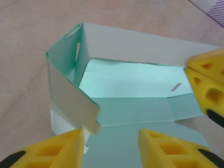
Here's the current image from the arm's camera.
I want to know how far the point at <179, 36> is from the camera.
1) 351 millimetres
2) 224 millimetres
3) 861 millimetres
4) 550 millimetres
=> 1) 351 millimetres
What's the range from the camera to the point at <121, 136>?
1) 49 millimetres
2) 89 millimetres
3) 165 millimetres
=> 3) 165 millimetres
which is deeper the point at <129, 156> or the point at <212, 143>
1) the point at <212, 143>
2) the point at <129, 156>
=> 1) the point at <212, 143>
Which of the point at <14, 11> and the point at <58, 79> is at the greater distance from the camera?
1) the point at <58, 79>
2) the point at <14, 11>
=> 2) the point at <14, 11>
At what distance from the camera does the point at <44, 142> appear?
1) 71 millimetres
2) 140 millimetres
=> 1) 71 millimetres
